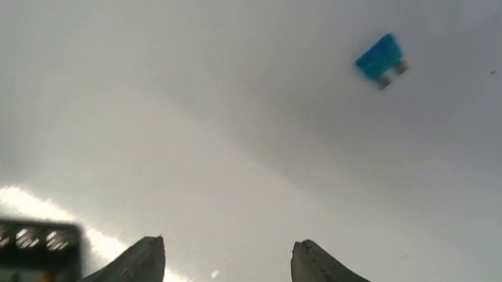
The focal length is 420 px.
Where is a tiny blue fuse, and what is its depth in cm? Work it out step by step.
Pixel: (384, 56)
Edge pixels: (366, 77), (400, 48)
Size in the image = sqrt((400 - 366)^2 + (77 - 48)^2) = 45 px
Actual size ≈ 1.9 cm
Distance from the camera = focal length * actual size / size in the image = 420 * 1.9 / 45 = 17.7 cm
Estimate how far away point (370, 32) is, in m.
0.185
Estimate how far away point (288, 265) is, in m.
0.222
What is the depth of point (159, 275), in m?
0.142
